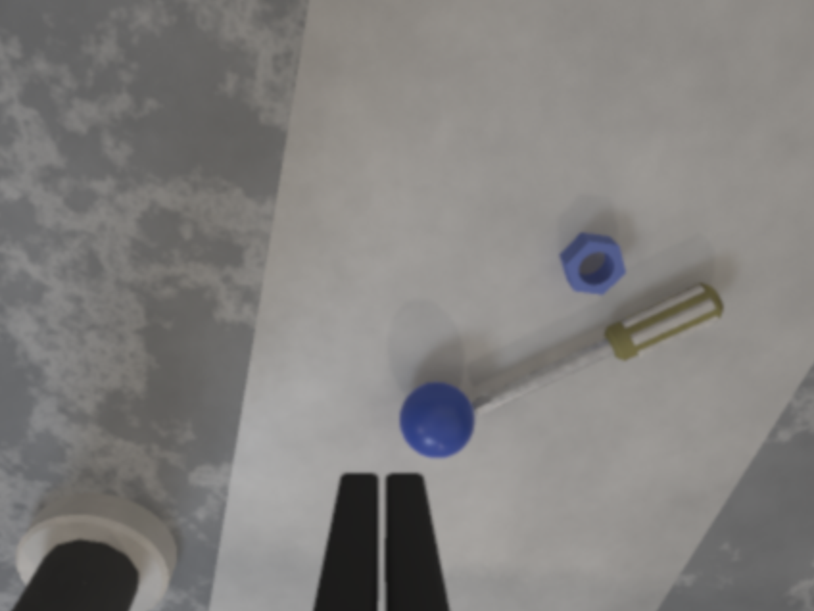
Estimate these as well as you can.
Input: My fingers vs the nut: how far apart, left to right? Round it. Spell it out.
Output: eleven centimetres to the right
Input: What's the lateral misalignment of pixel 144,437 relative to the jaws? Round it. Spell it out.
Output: fourteen centimetres to the left
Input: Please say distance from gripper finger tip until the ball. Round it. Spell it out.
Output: twenty-one centimetres
